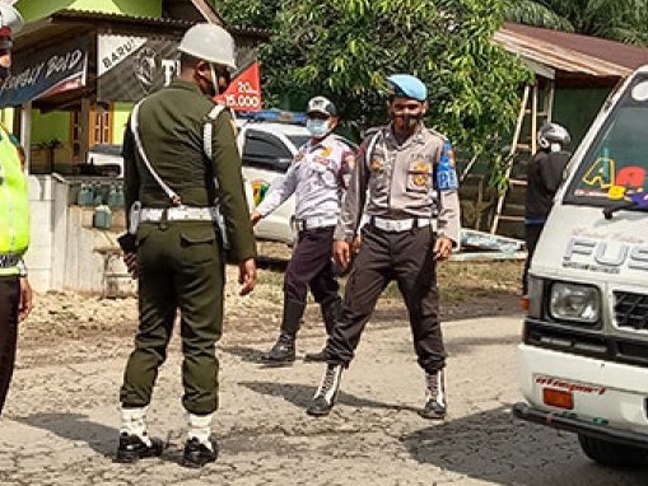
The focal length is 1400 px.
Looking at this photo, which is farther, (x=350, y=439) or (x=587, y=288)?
(x=350, y=439)

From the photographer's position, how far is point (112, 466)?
6533 mm

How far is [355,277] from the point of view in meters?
7.55

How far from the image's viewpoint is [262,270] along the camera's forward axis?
15.5 metres

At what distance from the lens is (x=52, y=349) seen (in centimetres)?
1020

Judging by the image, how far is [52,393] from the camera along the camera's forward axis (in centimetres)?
836

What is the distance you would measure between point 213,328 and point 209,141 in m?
0.84

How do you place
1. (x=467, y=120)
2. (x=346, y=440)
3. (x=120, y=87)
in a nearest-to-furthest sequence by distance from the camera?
1. (x=346, y=440)
2. (x=120, y=87)
3. (x=467, y=120)

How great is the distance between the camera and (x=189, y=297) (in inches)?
250

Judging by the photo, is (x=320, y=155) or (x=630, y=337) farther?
(x=320, y=155)

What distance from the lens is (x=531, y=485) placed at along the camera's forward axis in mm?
6361

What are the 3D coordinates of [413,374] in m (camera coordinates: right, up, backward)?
(0.59, -0.87, -9.28)

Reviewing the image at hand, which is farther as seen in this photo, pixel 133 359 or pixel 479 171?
pixel 479 171

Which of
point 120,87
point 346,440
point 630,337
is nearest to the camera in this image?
point 630,337

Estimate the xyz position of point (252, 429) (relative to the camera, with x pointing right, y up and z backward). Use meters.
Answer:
(-0.36, -0.96, -7.41)

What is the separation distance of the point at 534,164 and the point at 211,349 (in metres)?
5.86

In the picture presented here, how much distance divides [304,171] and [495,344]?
7.20ft

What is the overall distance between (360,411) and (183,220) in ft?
7.08

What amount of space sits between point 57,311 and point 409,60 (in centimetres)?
829

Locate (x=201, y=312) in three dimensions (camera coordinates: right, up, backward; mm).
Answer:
(-539, -306, -6355)

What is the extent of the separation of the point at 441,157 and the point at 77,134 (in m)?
14.2

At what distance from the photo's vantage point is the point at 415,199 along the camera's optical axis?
754 centimetres

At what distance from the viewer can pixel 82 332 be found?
1111cm
